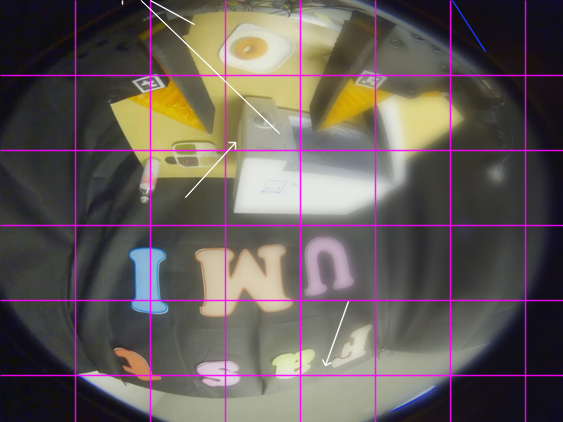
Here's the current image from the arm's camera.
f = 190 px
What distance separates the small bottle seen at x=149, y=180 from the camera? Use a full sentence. Seen from the camera, the small bottle seen at x=149, y=180 lies at a depth of 49.9 centimetres.
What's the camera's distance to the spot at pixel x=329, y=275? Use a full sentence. Along the camera's viewing axis, the spot at pixel x=329, y=275 is 76.1 centimetres out.
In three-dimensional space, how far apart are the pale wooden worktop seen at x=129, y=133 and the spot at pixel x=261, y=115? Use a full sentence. The estimated distance from the spot at pixel x=261, y=115 to the pale wooden worktop seen at x=129, y=133 is 42.1 centimetres.
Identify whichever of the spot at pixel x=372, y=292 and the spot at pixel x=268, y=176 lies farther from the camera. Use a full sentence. Checking the spot at pixel x=372, y=292 against the spot at pixel x=268, y=176, the farther from the camera turns out to be the spot at pixel x=372, y=292.
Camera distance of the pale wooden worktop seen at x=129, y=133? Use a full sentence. The pale wooden worktop seen at x=129, y=133 has a depth from the camera of 37.4 centimetres.
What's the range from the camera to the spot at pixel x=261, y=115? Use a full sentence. The image puts the spot at pixel x=261, y=115 at a depth of 33.7 centimetres.
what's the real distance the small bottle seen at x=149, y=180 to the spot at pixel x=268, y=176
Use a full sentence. From the small bottle seen at x=149, y=180 to the spot at pixel x=268, y=176 it is 44.2 centimetres.
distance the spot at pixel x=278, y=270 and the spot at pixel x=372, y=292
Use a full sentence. Taking depth into account, the spot at pixel x=278, y=270 and the spot at pixel x=372, y=292 are 53.5 centimetres apart.
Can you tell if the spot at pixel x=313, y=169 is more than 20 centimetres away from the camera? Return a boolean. True
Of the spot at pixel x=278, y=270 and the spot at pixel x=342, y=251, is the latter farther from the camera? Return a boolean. True
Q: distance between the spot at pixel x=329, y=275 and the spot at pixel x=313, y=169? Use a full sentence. The spot at pixel x=313, y=169 lies at a distance from the spot at pixel x=329, y=275 of about 59.7 centimetres.
